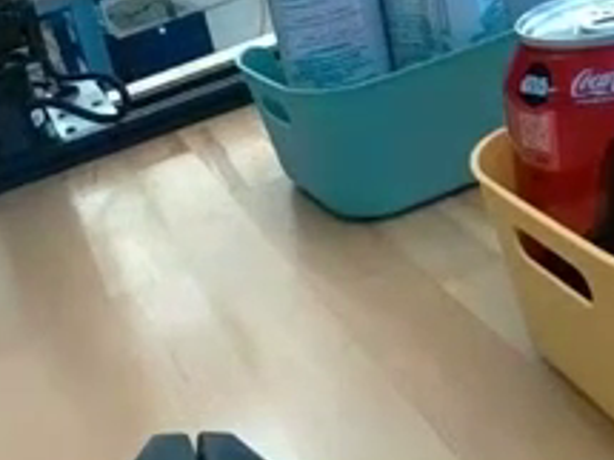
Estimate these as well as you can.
[request] The spot at (555, 261) is how far from the spot at (612, 164) in centimetres? Write numbers in words.
[reply] Four centimetres.
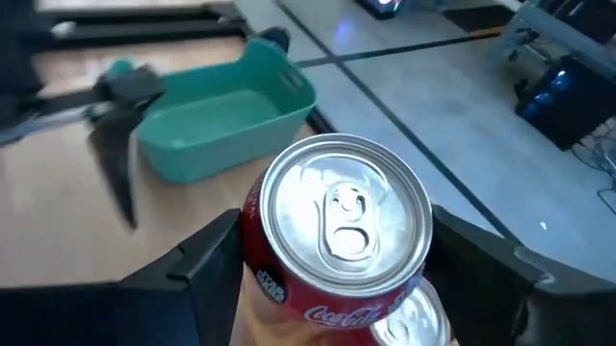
[request] The spot at (110, 37) is how far from the spot at (562, 234) in centimetres? Write numbers in words.
[reply] Two hundred twenty centimetres.
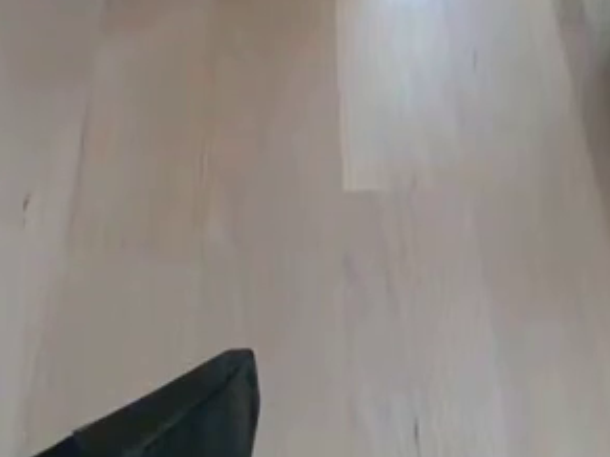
[request] The spot at (514, 11) is how far from the spot at (388, 244) in centimetres? Write numbers in words.
[reply] Thirteen centimetres.
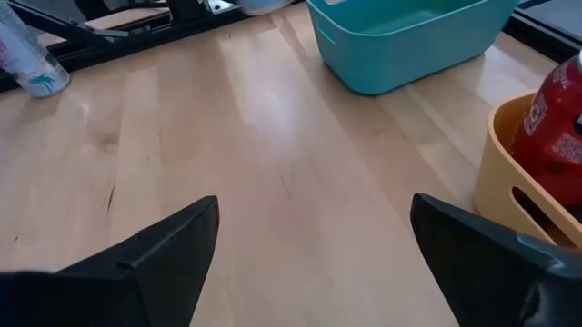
[request] The spot at (152, 127) is how far from the spot at (535, 106) in centimetres? Write numbers in words.
[reply] Thirty-five centimetres.
